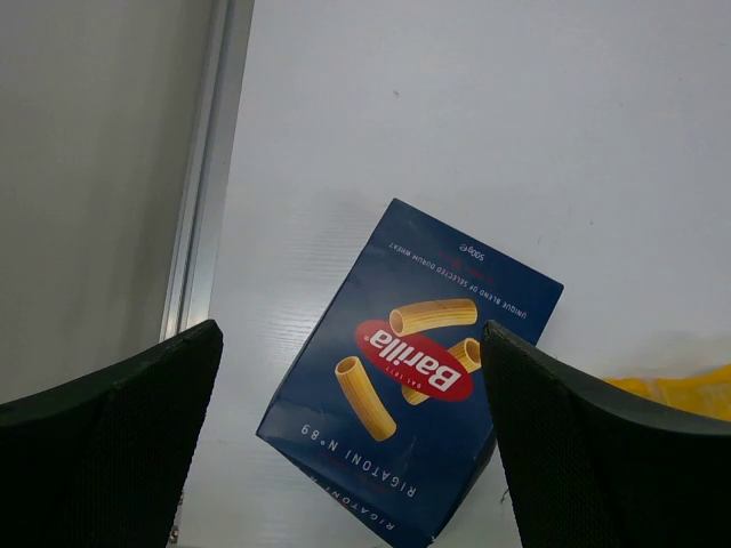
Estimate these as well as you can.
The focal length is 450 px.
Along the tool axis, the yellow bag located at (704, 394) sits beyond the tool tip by 6 centimetres.
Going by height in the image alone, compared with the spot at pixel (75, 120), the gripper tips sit lower.
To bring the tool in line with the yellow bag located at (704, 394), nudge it right.
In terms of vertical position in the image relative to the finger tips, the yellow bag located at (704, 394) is further down.
